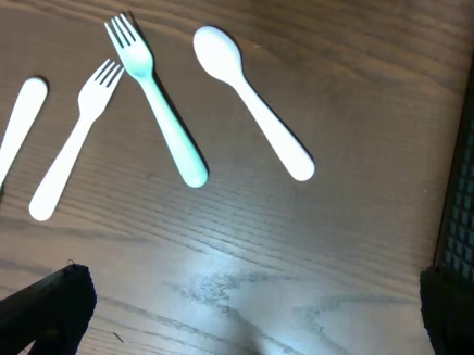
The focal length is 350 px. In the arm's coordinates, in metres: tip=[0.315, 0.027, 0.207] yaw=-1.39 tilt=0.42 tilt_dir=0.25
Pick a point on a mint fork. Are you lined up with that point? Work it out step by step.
Mint fork: pixel (158, 105)
Spot straight below the gripper: (258, 188)
Error right in the picture ~ -0.089 m
Error up in the picture ~ 0.071 m
Picture right, in the arm's axes = (cos(yaw), sin(yaw)) = (cos(-1.39), sin(-1.39)) = (0.180, -0.984)
Picture up, in the arm's axes = (-sin(yaw), cos(yaw)) = (0.984, 0.180)
Move = error right * picture right + error up * picture up = -0.089 * (0.180, -0.984) + 0.071 * (0.984, 0.180) = (0.054, 0.100) m
Target = tip + move = (0.315, 0.027) + (0.054, 0.100) = (0.369, 0.127) m
Distance to move = sqrt(0.054**2 + 0.100**2) = 0.114 m
Lined up (within 0.02 m)? 0.114 >= 0.02, so no
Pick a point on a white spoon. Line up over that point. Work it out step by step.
White spoon: pixel (252, 101)
Spot straight below the gripper: (258, 188)
Error right in the picture ~ -0.006 m
Error up in the picture ~ 0.076 m
Picture right, in the arm's axes = (cos(yaw), sin(yaw)) = (cos(-1.39), sin(-1.39)) = (0.180, -0.984)
Picture up, in the arm's axes = (-sin(yaw), cos(yaw)) = (0.984, 0.180)
Move = error right * picture right + error up * picture up = -0.006 * (0.180, -0.984) + 0.076 * (0.984, 0.180) = (0.074, 0.020) m
Target = tip + move = (0.315, 0.027) + (0.074, 0.020) = (0.389, 0.047) m
Distance to move = sqrt(0.074**2 + 0.020**2) = 0.077 m
Lined up to begin with (within 0.02 m)? 0.077 >= 0.02, so no
